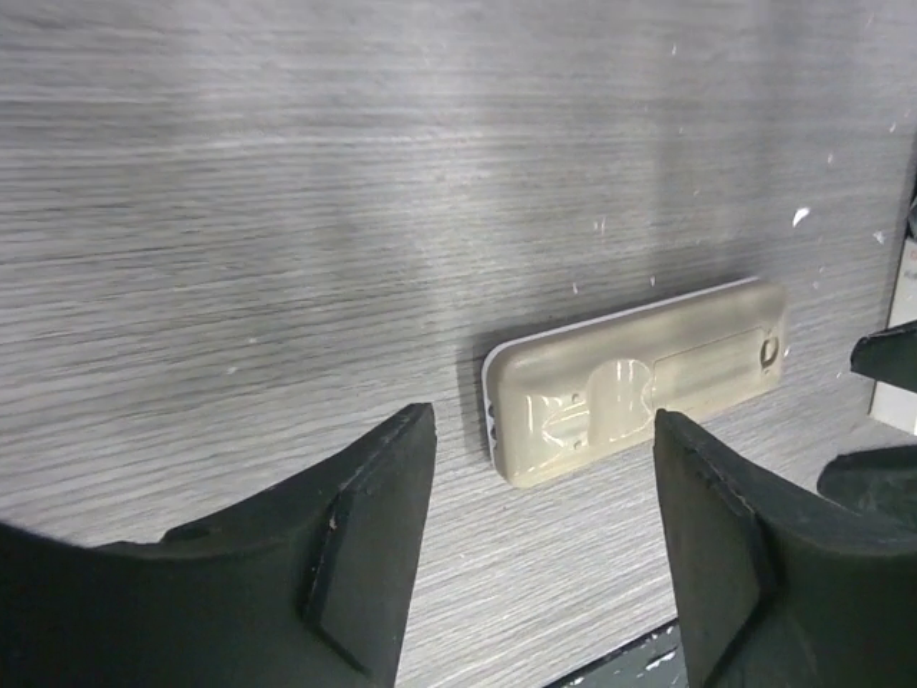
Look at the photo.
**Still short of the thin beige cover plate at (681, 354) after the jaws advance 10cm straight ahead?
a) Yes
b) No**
b

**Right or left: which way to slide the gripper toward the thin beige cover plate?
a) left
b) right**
b

